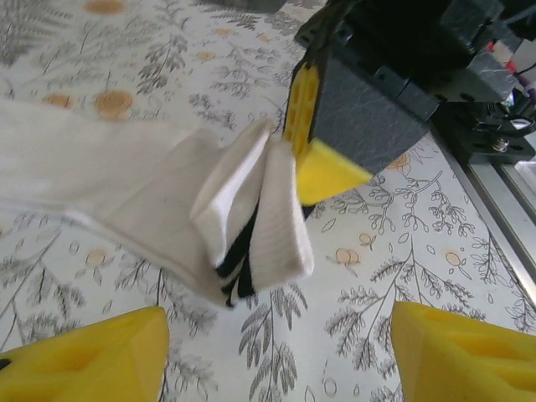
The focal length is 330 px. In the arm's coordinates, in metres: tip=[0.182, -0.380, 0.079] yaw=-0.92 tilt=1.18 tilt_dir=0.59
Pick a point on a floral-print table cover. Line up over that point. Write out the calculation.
Floral-print table cover: at (404, 236)
Spot straight below the gripper: (258, 378)
Error right in the image ≈ 0.090 m
Error up in the image ≈ 0.082 m
Image right, in the arm's axes = (cos(yaw), sin(yaw)) = (cos(-0.92), sin(-0.92)) = (0.606, -0.796)
Image up, in the arm's axes = (-sin(yaw), cos(yaw)) = (0.796, 0.606)
Move = error right × image right + error up × image up = 0.090 × (0.606, -0.796) + 0.082 × (0.796, 0.606) = (0.120, -0.022) m
New position = tip + move = (0.182, -0.380) + (0.120, -0.022) = (0.302, -0.402) m
Length of the move = √(0.120² + (-0.022)²) = 0.122 m
Lined up before moving (within 0.02 m)? 0.122 ≥ 0.02, so no
